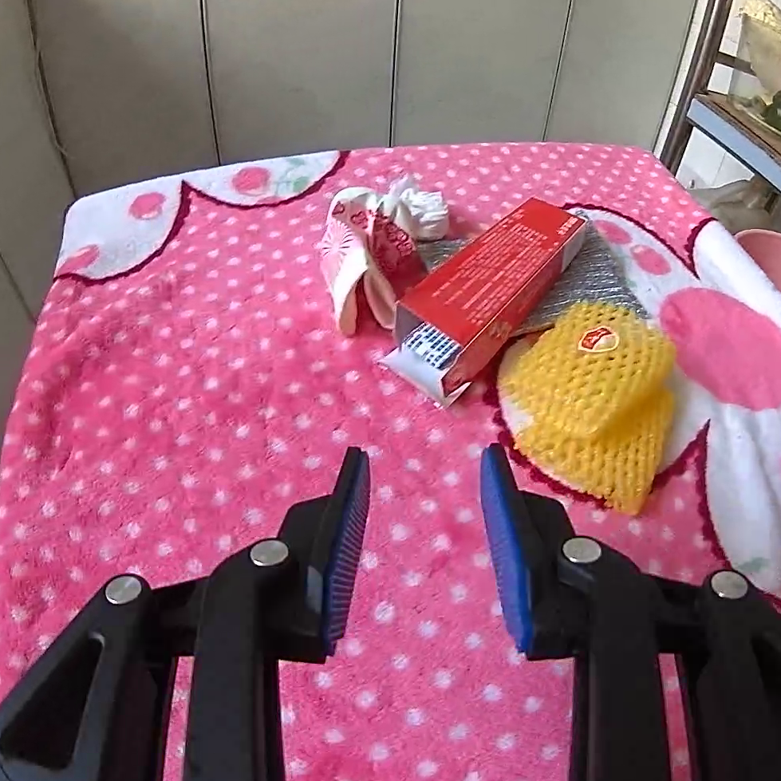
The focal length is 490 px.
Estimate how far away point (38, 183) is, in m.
0.735
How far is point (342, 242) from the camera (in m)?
0.239
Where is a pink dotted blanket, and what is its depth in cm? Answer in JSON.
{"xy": [190, 395], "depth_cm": 21.9}
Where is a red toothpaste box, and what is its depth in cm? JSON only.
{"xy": [455, 319], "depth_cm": 23.0}
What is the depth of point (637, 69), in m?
1.056
